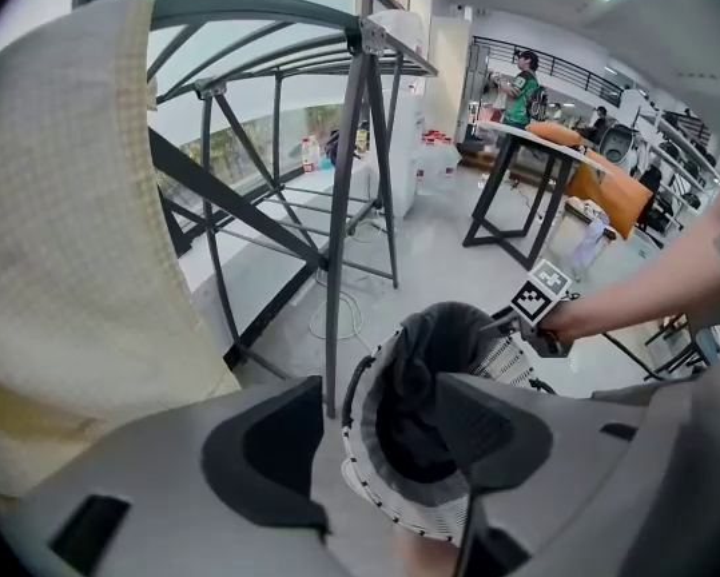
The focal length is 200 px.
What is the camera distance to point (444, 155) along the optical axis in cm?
148.4

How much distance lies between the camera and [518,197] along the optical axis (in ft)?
5.857

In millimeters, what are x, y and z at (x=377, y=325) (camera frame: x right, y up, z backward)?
(75, -162, -875)

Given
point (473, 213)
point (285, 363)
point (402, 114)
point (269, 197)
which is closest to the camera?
point (269, 197)

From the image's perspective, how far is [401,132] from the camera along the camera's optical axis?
3.207 ft

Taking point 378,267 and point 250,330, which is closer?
point 250,330

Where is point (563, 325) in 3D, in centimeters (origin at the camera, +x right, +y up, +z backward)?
(32.1, -6.3, -22.9)

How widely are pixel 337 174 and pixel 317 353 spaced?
2.292ft

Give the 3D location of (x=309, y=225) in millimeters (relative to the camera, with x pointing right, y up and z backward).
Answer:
(-247, 303, -937)

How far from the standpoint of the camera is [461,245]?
3.967 ft

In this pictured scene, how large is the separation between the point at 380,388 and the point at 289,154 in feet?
4.381

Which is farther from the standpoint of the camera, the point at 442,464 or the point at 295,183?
the point at 295,183

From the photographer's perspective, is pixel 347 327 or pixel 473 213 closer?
pixel 347 327

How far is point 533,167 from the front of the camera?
196.5 centimetres

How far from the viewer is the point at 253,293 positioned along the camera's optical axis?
0.764m

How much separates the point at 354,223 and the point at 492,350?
44.4 centimetres

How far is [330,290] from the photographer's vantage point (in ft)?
1.267

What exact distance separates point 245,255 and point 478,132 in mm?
4598

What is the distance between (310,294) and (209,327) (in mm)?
491

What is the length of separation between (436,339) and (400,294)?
0.518 metres

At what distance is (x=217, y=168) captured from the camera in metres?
0.762

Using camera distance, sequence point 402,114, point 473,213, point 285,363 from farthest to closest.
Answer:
point 473,213
point 402,114
point 285,363

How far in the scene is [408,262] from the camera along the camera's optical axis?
1.121 meters
